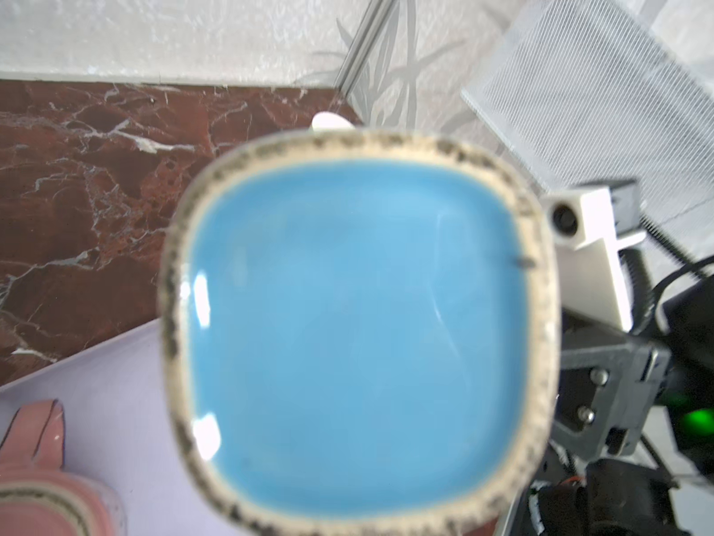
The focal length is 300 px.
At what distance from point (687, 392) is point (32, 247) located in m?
0.524

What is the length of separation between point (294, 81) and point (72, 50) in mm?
358

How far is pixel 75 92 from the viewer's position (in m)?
0.359

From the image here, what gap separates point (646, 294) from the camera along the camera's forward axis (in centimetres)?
17.3

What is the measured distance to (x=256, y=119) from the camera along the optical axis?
1.624 ft

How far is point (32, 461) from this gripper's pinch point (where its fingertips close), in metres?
0.175

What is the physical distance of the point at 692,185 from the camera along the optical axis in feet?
1.341

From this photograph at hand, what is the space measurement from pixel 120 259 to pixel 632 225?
0.417 metres

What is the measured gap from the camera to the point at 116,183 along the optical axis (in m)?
0.333

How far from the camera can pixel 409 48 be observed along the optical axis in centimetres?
60.6

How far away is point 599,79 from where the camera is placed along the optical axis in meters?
0.425

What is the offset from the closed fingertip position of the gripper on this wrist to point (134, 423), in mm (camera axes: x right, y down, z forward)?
(-182, 68, 153)

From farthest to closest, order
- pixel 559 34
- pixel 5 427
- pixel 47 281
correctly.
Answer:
pixel 559 34
pixel 47 281
pixel 5 427

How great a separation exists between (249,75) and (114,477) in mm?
576

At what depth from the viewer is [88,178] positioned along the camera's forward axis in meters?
0.321

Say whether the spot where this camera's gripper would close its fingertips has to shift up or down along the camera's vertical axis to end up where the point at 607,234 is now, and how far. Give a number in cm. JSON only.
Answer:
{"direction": "up", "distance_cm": 6.9}

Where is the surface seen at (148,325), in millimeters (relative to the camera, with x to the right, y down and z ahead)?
(-188, 48, 273)

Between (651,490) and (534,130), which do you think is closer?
(651,490)

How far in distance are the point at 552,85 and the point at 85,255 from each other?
0.637 meters

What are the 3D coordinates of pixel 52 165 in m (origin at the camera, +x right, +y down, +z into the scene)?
(-0.310, -0.097, 0.309)

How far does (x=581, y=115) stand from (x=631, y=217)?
381 mm

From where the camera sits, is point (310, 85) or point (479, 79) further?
point (310, 85)

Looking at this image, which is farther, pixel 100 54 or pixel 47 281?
pixel 100 54

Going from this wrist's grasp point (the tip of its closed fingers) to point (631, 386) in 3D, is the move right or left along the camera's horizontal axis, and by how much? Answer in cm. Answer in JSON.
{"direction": "right", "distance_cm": 14.3}

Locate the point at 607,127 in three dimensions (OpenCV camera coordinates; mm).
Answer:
(369, -193, 437)

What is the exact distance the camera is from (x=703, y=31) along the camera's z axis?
1.238 ft

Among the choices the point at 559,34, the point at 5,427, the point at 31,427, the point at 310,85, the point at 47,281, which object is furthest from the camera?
the point at 310,85
